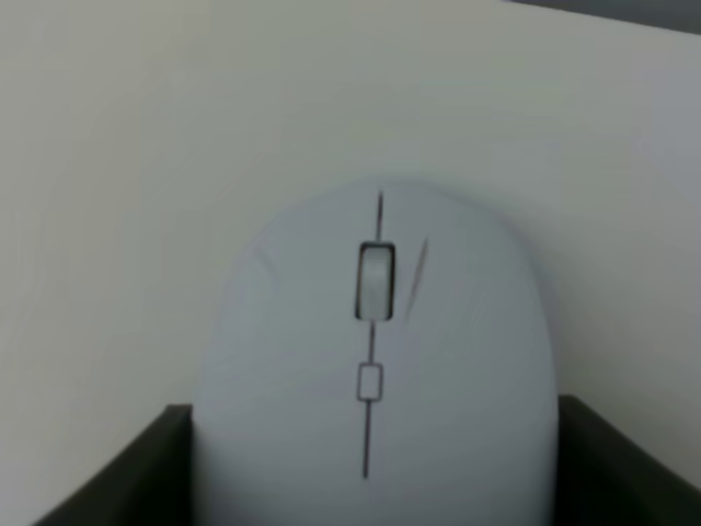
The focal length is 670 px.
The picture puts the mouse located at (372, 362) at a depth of 113 millimeters.
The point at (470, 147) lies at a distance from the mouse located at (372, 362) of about 58 millimeters.
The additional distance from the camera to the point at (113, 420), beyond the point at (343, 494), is 33 millimeters.
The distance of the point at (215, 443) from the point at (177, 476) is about 10 millimeters.
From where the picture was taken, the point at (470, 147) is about 147 millimeters away.
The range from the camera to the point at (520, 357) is 115 millimeters.
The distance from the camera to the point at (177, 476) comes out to 114 millimeters.
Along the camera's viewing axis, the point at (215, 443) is 110 millimeters out.
